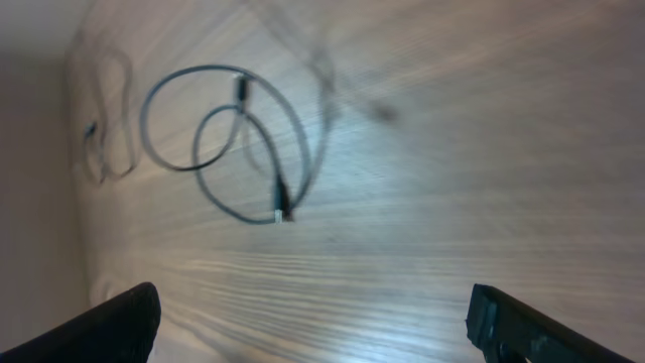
### Any idea how far pixel <510, 117> is from pixel <558, 153> in cm? Format: JSON
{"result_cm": 3.4}

### Which is at a greater distance from the camera, pixel <198, 328> or pixel <92, 59>? Format: JSON
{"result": "pixel <92, 59>"}

### Less than 50cm from the camera: is that where pixel <115, 279> is? Format: JSON
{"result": false}

### which is deeper pixel <558, 153> or pixel <282, 35>
Format: JSON
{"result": "pixel <282, 35>"}

### So how far away from us is pixel <562, 321> in this picture in cm? Format: JSON
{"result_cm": 19.4}

### How far into the scene is pixel <510, 117>, counting from the camera in cm? Format: JSON
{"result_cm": 20.4}

### Give an estimate of the distance between pixel <115, 279> and pixel <282, 35>. (in cm) Format: JSON
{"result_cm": 64.4}

### what's the real distance pixel <562, 321> to pixel <198, 328>
(in cm) Format: JSON
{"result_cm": 45.1}

